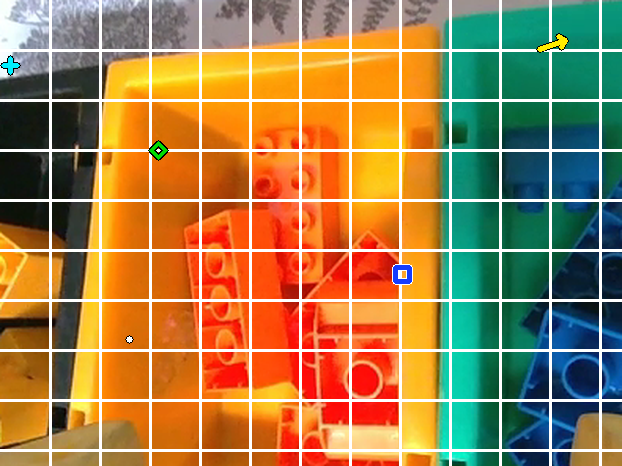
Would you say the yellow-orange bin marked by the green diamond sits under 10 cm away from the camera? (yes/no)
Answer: No.
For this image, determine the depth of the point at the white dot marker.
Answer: About 21.9 cm.
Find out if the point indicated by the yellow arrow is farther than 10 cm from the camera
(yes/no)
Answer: Yes.
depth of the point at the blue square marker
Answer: About 16.9 cm.
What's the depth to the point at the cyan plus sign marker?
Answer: About 36.0 cm.
